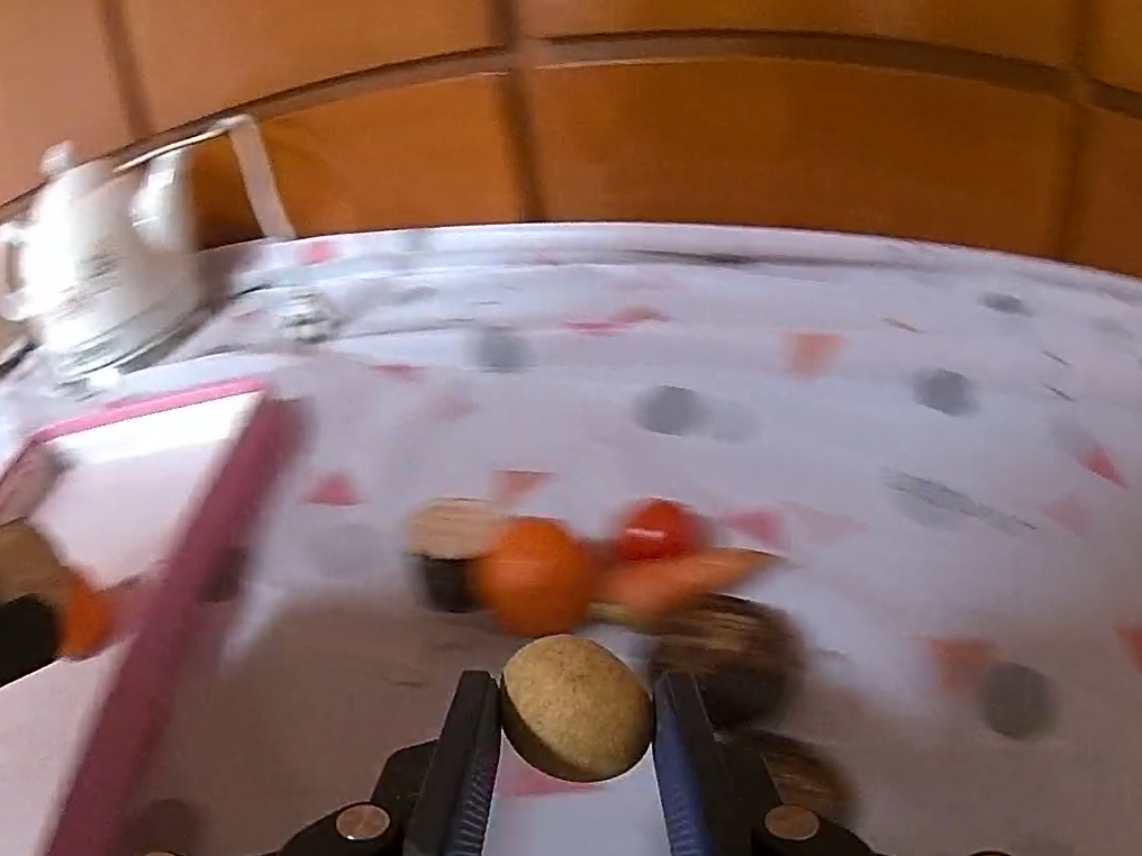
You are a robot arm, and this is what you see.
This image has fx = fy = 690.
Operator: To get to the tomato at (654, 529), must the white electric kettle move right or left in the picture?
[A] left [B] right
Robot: [B]
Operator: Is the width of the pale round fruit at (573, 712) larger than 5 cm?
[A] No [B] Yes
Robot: [A]
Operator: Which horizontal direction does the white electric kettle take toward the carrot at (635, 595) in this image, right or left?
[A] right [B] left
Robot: [A]
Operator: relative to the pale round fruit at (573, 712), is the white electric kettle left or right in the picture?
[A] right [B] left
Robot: [B]
